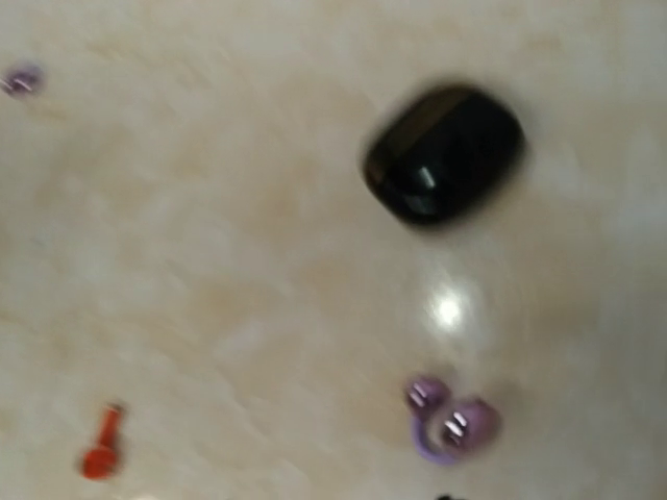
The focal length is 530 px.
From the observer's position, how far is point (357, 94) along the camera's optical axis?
211mm

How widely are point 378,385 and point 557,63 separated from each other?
0.431 feet

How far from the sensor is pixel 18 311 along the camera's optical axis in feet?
0.849

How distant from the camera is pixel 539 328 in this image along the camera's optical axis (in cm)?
15.5

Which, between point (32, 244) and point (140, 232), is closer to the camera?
point (140, 232)

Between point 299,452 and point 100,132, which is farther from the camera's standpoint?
point 100,132

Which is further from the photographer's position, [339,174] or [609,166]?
[339,174]

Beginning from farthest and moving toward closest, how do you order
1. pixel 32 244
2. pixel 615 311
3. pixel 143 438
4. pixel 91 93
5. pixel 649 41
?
pixel 91 93 > pixel 32 244 > pixel 143 438 > pixel 649 41 > pixel 615 311

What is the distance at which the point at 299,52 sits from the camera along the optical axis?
0.761ft

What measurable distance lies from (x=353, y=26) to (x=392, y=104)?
49mm

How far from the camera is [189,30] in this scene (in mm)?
272

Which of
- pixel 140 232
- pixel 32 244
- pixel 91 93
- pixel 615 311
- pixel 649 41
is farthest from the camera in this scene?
pixel 91 93

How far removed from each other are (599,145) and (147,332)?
18.8 centimetres

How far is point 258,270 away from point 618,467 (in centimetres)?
14.0

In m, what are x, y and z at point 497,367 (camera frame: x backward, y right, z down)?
(-0.156, 0.052, 0.036)

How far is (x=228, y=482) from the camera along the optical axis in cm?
18.0

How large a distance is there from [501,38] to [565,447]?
0.148 meters

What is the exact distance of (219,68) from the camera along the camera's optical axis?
25.1 centimetres

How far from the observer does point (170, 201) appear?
0.235 meters

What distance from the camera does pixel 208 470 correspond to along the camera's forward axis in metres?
0.185

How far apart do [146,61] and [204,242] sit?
0.420 feet

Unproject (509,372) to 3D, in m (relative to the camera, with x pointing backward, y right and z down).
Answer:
(-0.154, 0.055, 0.037)

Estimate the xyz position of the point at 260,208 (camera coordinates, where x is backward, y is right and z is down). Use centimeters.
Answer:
(-21.2, -2.7, -1.7)
